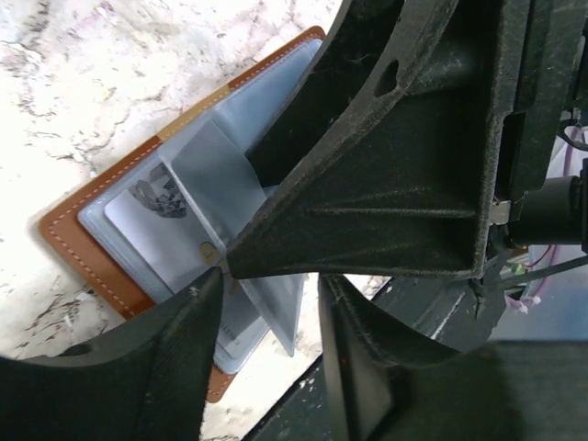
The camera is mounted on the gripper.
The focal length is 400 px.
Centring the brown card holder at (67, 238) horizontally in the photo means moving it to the right.
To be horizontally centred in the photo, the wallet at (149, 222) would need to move right.
